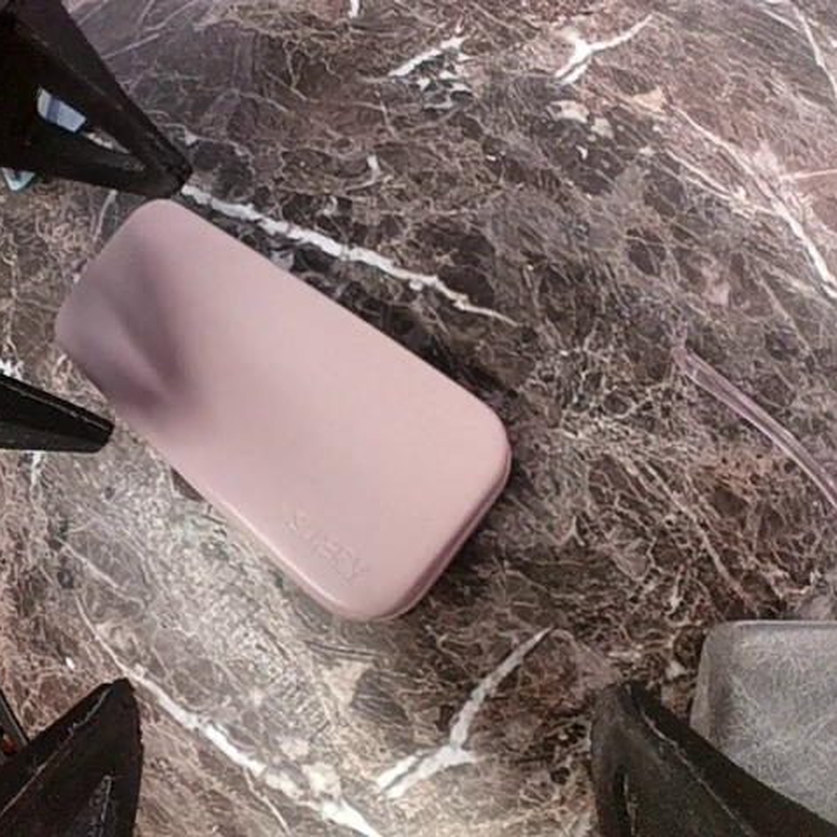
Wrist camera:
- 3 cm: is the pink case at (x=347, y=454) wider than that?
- yes
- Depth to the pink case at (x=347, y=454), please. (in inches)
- 6.1 in
